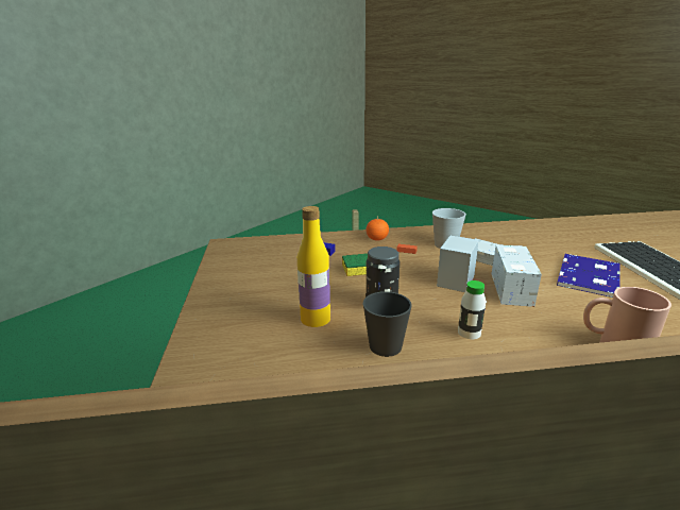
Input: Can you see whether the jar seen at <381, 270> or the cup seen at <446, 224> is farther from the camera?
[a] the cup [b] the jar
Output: [a] the cup
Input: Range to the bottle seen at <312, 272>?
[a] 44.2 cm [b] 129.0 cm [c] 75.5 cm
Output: [c] 75.5 cm
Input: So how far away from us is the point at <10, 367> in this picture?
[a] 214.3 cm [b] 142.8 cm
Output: [a] 214.3 cm
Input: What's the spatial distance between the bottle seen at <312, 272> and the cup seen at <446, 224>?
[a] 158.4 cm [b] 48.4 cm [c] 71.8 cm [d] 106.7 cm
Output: [b] 48.4 cm
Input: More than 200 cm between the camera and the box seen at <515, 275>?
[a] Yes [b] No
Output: [b] No
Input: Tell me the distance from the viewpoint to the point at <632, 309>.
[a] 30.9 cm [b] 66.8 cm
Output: [b] 66.8 cm
